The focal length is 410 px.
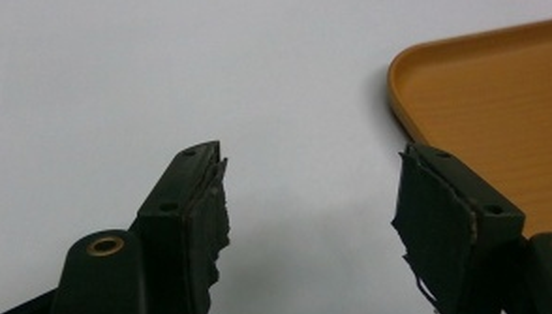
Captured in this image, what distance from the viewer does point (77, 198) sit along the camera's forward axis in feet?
0.55

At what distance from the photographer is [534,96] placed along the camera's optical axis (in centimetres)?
21.0

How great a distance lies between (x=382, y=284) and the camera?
0.488ft

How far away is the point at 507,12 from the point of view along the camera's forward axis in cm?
26.1

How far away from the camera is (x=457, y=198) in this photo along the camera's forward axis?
8.0cm

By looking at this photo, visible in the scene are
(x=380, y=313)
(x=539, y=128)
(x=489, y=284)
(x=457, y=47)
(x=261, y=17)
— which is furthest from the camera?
(x=261, y=17)

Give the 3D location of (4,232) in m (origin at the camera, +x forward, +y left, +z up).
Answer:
(0.156, 0.105, -0.029)

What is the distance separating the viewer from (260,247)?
15.6cm

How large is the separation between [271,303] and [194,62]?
0.14 m

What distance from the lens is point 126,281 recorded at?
6.2 cm

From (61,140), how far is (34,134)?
1.3 centimetres

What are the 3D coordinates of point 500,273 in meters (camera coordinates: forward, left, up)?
(0.075, -0.042, -0.022)

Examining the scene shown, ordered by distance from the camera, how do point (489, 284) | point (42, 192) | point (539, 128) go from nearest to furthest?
point (489, 284) → point (42, 192) → point (539, 128)

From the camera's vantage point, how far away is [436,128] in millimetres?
194

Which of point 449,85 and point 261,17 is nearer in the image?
point 449,85

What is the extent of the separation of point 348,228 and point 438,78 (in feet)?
0.34

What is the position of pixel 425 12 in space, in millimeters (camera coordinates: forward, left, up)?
(257, -94, 91)

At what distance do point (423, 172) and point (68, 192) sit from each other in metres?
0.14

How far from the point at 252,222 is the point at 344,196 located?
0.04 meters

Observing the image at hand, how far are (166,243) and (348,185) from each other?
0.11m

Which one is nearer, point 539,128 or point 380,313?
point 380,313

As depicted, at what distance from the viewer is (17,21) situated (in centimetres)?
23.7

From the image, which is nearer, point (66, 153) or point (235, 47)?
point (66, 153)
